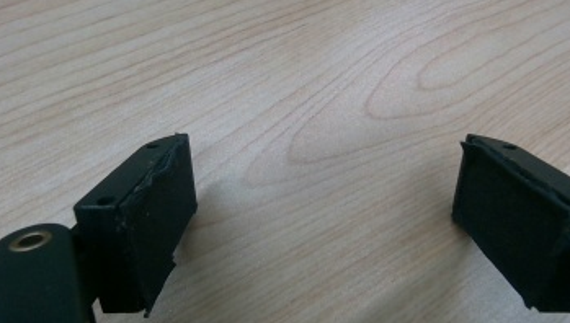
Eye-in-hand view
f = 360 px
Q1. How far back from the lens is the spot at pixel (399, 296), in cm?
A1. That's 9.4 cm.

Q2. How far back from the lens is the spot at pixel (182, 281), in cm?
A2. That's 9.7 cm.

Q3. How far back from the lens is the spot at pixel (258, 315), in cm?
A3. That's 9.3 cm.

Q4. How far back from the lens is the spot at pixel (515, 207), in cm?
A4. That's 7.1 cm.

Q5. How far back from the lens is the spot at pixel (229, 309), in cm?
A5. That's 9.4 cm.

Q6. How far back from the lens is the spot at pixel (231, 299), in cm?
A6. That's 9.5 cm.

